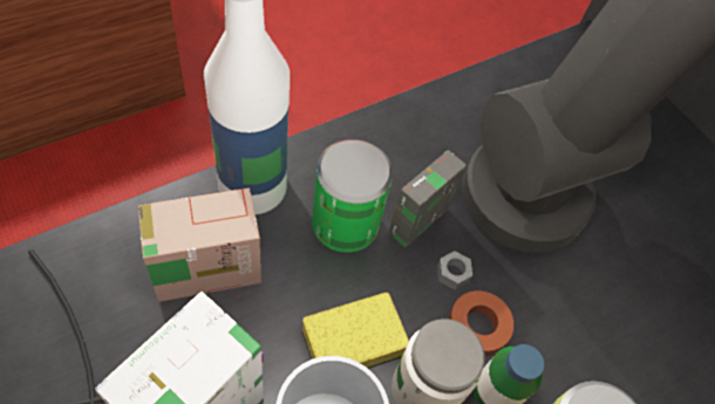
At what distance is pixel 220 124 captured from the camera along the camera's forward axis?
2.016 feet

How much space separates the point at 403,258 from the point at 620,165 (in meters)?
0.236

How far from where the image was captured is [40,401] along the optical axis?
616 mm

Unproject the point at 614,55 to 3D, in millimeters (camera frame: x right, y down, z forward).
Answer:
(196, -112, 520)

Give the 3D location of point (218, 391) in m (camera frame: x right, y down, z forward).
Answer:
(-0.098, 0.133, 0.477)

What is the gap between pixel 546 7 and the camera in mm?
2287

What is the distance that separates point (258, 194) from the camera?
707 millimetres

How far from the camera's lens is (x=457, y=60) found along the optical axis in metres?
2.119

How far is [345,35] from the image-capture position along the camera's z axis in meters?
2.125

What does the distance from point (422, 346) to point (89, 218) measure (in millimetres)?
385

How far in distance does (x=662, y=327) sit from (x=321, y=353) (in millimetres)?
363

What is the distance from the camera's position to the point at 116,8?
156.1 cm

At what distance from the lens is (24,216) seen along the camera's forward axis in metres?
1.687

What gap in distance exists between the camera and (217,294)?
0.688 m

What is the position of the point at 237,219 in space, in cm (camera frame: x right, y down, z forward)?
(-11.1, 1.6, 62.2)

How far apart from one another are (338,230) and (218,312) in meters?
0.209
